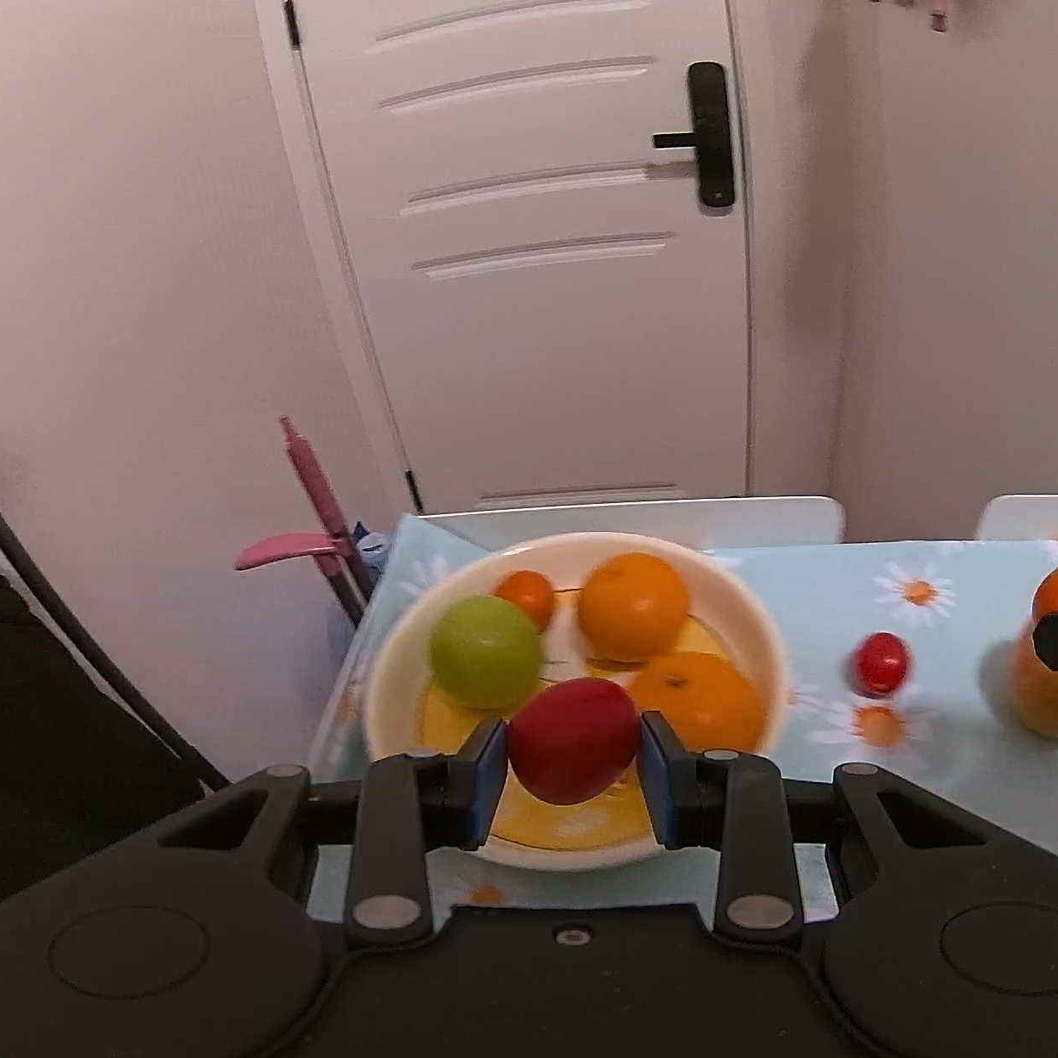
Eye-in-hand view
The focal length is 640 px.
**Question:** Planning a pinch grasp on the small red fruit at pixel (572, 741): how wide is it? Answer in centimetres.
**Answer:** ~3.3 centimetres

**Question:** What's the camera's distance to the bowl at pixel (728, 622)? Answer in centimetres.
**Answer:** ~32.7 centimetres

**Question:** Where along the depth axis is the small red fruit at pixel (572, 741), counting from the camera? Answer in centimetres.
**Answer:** ~14.3 centimetres

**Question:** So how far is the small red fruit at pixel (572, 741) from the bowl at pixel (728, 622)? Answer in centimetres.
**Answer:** ~20.2 centimetres

